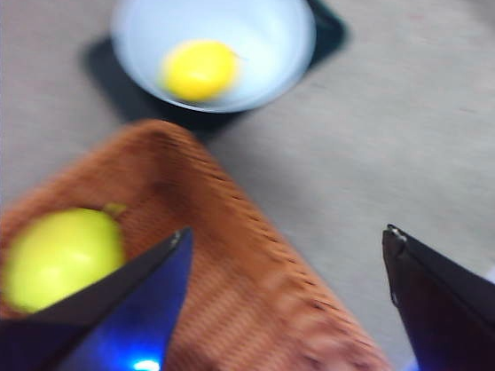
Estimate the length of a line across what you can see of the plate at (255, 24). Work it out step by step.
Real span ≈ 24.1 cm
Edge pixels: (115, 8), (311, 57)
Apparent span = √((311 − 115)² + (57 − 8)²) = 202 px
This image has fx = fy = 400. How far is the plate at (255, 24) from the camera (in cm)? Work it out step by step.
Depth = focal length × real span ÷ apparent span = 400 × 24.1 ÷ 202 = 47.7 cm
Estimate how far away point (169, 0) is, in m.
0.473
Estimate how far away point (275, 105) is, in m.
0.438
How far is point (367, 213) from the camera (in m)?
0.397
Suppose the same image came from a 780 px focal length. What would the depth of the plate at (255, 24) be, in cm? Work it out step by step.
Depth = focal length × real span ÷ apparent span = 780 × 24.1 ÷ 202 = 93.1 cm
